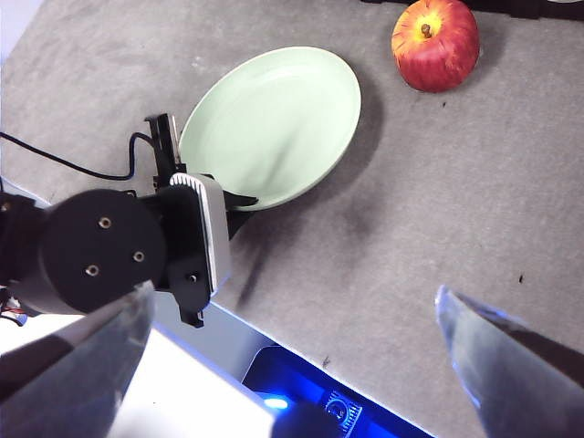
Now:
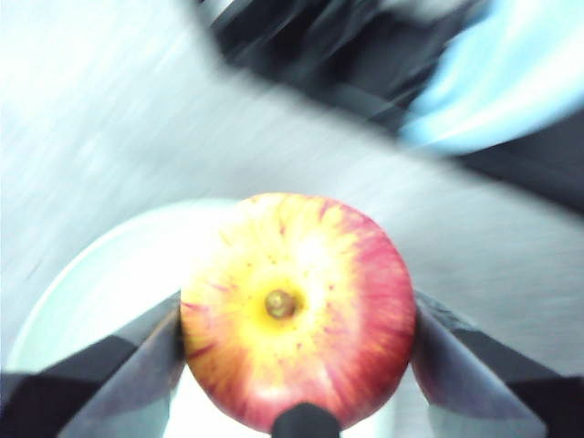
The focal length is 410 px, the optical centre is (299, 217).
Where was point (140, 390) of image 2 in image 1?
on the gripper
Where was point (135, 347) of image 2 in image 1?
on the gripper
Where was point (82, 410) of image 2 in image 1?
on the gripper
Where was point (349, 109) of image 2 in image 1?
out of view
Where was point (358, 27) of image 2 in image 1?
out of view
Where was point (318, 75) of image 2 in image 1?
out of view
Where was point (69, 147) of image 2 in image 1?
[184, 65]
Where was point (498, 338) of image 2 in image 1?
on the gripper
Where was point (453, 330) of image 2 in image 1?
on the gripper
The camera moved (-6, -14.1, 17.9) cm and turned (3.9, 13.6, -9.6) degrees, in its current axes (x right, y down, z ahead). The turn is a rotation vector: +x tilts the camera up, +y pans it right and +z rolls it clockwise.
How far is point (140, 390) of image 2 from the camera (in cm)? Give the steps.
Same point in image 1: it moves with the camera, so can't triangulate
Depth ~ 9.5 cm
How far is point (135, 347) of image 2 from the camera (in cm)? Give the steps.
Same point in image 1: it moves with the camera, so can't triangulate
Depth ~ 9.8 cm
